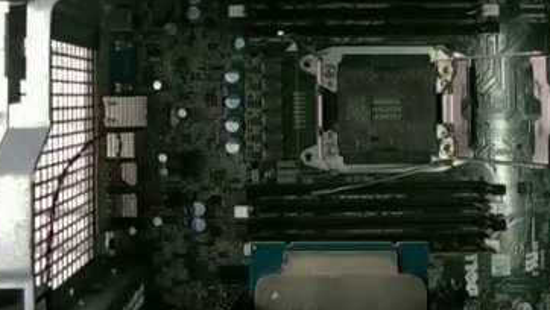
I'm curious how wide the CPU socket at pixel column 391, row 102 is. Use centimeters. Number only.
9.2
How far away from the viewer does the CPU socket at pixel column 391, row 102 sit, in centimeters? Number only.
36.3
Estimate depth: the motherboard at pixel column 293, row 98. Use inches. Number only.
14.3
